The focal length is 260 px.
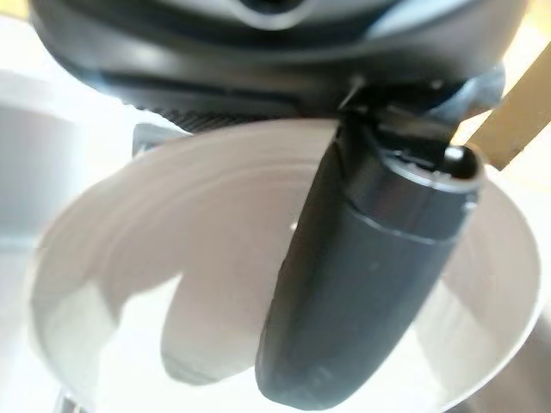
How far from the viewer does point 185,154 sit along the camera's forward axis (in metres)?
0.063

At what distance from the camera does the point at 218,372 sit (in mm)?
137

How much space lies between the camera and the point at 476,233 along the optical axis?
9.4cm

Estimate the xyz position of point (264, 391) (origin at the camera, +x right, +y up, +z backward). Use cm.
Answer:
(-0.8, -6.0, -9.1)

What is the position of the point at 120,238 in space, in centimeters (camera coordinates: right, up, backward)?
(-5.6, -0.7, -8.9)

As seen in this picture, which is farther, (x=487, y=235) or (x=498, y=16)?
(x=487, y=235)

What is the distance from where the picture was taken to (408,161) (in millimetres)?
53

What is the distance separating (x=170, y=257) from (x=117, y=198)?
1.76 inches

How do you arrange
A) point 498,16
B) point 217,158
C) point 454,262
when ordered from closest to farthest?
point 498,16, point 217,158, point 454,262

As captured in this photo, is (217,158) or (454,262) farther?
(454,262)

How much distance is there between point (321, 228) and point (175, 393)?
0.410 feet

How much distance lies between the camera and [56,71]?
228mm

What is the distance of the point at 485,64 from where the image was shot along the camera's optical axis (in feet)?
0.158

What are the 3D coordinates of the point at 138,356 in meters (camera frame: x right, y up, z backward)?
(-0.068, -0.064, -0.121)

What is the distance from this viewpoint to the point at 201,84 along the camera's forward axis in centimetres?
4.9

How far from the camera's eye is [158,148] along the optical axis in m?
0.063

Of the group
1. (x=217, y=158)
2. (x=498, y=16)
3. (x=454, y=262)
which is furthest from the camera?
(x=454, y=262)

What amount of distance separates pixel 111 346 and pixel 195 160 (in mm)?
96

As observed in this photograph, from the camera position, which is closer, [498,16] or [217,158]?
[498,16]

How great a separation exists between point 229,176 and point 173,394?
11.6 cm

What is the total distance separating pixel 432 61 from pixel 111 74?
0.057 m

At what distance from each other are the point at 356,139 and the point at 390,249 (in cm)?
2.4

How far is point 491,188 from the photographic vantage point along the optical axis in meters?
0.080
